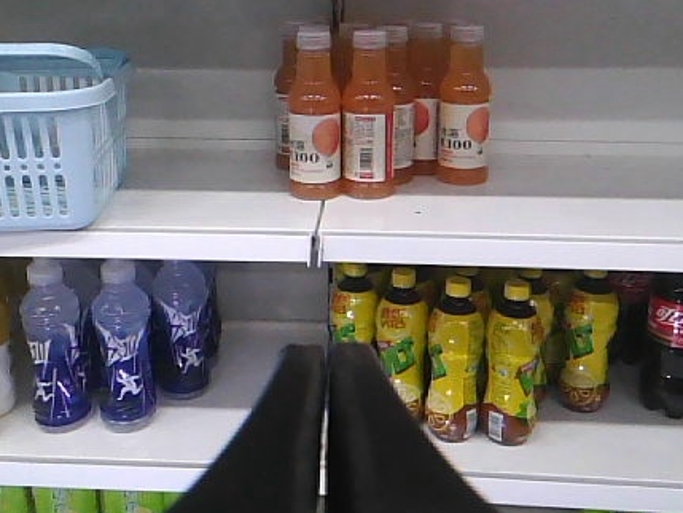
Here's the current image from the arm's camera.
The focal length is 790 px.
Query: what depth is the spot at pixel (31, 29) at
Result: 1.122 meters
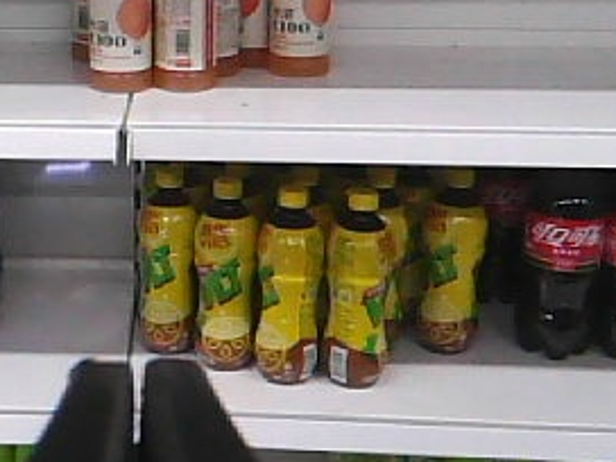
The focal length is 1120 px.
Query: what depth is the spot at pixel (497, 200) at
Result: 1.254 meters
